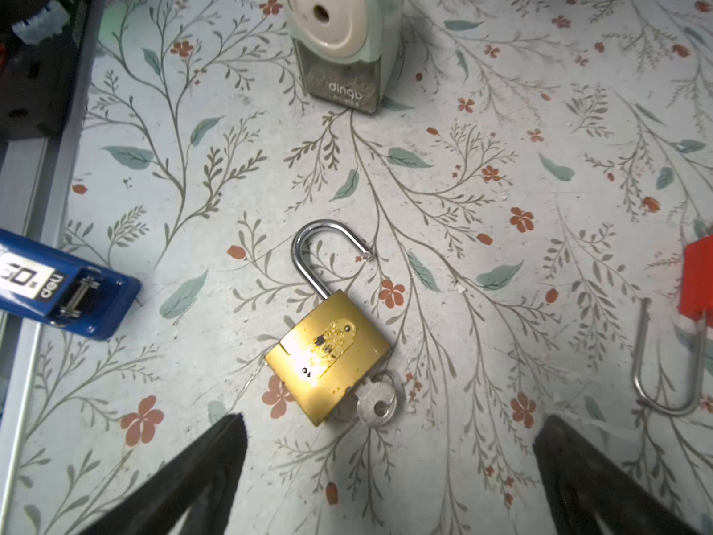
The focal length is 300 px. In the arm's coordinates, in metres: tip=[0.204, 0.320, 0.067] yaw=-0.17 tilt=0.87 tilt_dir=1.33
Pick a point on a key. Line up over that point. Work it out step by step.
Key: at (377, 405)
Where the gripper would land: (381, 420)
Offset right in the image: about -0.001 m
Offset up in the image: about 0.006 m
Image right, in the arm's axes = (cos(yaw), sin(yaw)) = (cos(-0.17), sin(-0.17)) = (0.986, -0.169)
Image up, in the arm's axes = (-sin(yaw), cos(yaw)) = (0.169, 0.986)
Move = offset right * image right + offset up * image up = -0.001 * (0.986, -0.169) + 0.006 * (0.169, 0.986) = (0.000, 0.006) m
Target = tip + move = (0.204, 0.320) + (0.000, 0.006) = (0.204, 0.326) m
Distance to move = sqrt(0.000^2 + 0.006^2) = 0.006 m
Lined up to begin with (within 0.02 m)? 0.006 < 0.02, so yes
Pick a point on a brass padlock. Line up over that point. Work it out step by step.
Brass padlock: at (327, 354)
Where the gripper would land: (381, 420)
Offset right in the image: about -0.025 m
Offset up in the image: about 0.027 m
Image right, in the arm's axes = (cos(yaw), sin(yaw)) = (cos(-0.17), sin(-0.17)) = (0.986, -0.169)
Image up, in the arm's axes = (-sin(yaw), cos(yaw)) = (0.169, 0.986)
Move = offset right * image right + offset up * image up = -0.025 * (0.986, -0.169) + 0.027 * (0.169, 0.986) = (-0.020, 0.031) m
Target = tip + move = (0.204, 0.320) + (-0.020, 0.031) = (0.184, 0.351) m
Distance to move = sqrt((-0.020)^2 + 0.031^2) = 0.037 m
Lined up to begin with (within 0.02 m)? 0.037 >= 0.02, so no
